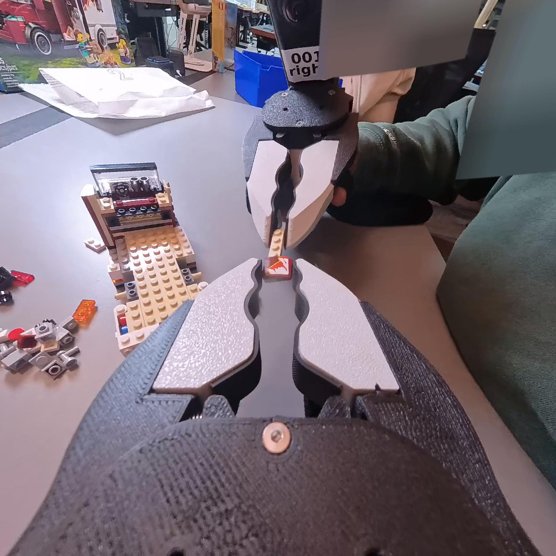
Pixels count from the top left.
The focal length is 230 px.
Question: How far away from the viewer does the dark red tile at column 278, row 268 sit?
A. 1.7 centimetres
B. 13.6 centimetres
C. 6.8 centimetres
D. 3.4 centimetres
Answer: B

Question: Does the grey table at column 195, row 156 or pixel column 31, row 404 sit farther from the camera?
A. the grey table at column 195, row 156
B. pixel column 31, row 404
Answer: A

Question: Is pixel column 104, row 65 less than 25 centimetres away from where the picture was taken?
A. Yes
B. No
Answer: B

Question: Find the distance between pixel column 107, row 24 and the camera.
A. 45.3 centimetres
B. 109.5 centimetres
C. 70.4 centimetres
D. 29.1 centimetres
Answer: A

